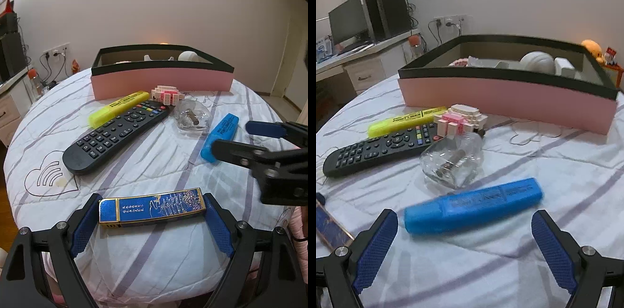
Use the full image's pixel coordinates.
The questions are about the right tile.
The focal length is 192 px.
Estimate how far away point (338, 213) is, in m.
0.15
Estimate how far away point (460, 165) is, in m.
0.16
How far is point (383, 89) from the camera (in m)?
0.33
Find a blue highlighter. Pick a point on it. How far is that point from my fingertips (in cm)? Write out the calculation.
Where the fingertips would meet: pixel (465, 214), depth: about 12.9 cm
Blue highlighter: pixel (473, 205), depth: about 12.9 cm
Ahead = object depth - fingertip depth = 12.9 - 12.9 = 0.0 cm
Right of the fingertips: about 0.6 cm
Down from the fingertips: about -0.7 cm
Total distance = sqrt(ahead^2 + right^2 + down^2) = sqrt(0.0^2 + 0.6^2 + (-0.7)^2) = 0.9 cm
